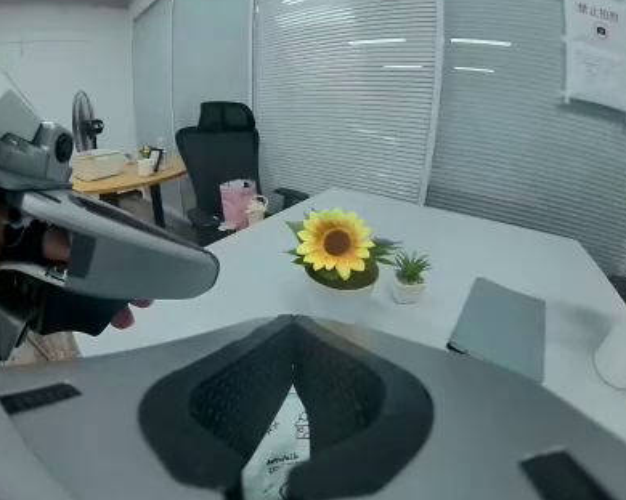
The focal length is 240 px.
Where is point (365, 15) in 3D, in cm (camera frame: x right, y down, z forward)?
(27.3, -109.2, 80.6)

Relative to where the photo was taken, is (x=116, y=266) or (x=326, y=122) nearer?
(x=116, y=266)

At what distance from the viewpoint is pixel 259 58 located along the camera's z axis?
3.834 feet

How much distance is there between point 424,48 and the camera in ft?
2.553

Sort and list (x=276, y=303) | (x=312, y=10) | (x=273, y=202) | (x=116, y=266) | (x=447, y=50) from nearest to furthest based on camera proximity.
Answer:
(x=116, y=266), (x=276, y=303), (x=447, y=50), (x=312, y=10), (x=273, y=202)

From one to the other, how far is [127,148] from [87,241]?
10.785 ft

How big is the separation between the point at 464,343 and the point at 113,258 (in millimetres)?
417

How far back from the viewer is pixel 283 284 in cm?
46.8

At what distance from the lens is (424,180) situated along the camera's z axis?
1040 millimetres

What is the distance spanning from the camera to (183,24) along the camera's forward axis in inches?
51.13

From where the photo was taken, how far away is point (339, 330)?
107 millimetres

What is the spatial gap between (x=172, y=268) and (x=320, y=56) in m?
1.356

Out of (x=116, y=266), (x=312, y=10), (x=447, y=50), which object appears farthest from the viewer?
(x=312, y=10)

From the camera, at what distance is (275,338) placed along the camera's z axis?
0.103m

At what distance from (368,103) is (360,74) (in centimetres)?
15.2

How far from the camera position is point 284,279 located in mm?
481

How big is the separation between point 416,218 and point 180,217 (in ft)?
7.568

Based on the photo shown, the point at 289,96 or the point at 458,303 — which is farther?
the point at 289,96

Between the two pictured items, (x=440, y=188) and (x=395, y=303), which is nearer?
(x=395, y=303)

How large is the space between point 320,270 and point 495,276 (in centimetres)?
43.8

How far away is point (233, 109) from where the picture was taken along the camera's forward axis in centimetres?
115.3

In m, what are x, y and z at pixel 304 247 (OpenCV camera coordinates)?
(-0.011, -0.003, 0.312)

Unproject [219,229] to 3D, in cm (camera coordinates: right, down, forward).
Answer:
(-44.0, -8.4, 109.4)
